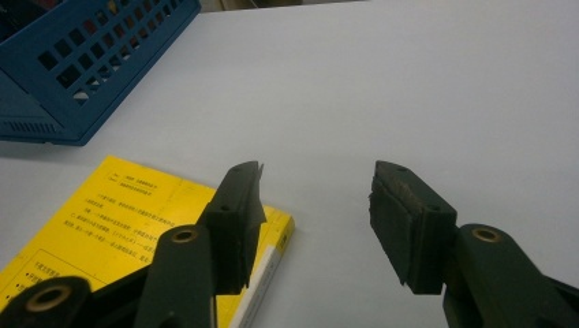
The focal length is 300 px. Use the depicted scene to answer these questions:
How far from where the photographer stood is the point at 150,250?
16.2 cm

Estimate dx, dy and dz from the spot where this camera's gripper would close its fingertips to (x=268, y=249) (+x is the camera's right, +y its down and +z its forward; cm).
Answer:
(-2.0, 3.8, 4.1)

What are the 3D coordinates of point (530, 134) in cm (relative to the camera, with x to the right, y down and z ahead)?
(15.4, -1.9, 18.7)

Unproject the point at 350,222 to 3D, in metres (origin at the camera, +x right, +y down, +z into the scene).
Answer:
(0.035, 0.033, 0.172)

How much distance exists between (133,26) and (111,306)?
0.324 m

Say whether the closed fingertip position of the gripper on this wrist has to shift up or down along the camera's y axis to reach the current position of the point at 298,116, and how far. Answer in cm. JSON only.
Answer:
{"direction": "up", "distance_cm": 4.4}

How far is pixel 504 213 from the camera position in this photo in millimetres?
159

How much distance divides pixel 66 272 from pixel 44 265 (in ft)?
0.056

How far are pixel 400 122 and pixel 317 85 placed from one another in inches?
3.15

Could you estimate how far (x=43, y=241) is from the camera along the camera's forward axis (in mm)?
177

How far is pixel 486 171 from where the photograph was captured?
6.97 inches

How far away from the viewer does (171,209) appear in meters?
0.177

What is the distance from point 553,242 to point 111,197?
0.249 metres

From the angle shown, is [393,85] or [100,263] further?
[393,85]

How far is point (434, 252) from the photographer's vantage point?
2.79 inches

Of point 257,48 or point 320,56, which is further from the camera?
point 257,48

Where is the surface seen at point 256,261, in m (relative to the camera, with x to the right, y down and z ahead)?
(-0.017, 0.050, 0.151)

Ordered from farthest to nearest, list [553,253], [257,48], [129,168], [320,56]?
[257,48] → [320,56] → [129,168] → [553,253]

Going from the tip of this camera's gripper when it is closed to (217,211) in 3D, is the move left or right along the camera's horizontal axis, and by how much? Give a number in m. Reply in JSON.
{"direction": "left", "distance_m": 0.026}

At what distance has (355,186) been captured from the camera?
18.6cm

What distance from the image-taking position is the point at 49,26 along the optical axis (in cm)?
23.1

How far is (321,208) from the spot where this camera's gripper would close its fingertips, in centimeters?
7.2

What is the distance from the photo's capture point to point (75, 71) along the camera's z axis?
257 millimetres

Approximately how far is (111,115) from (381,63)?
25.8cm

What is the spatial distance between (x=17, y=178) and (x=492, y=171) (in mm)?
362

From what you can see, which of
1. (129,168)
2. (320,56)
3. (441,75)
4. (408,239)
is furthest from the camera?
(320,56)
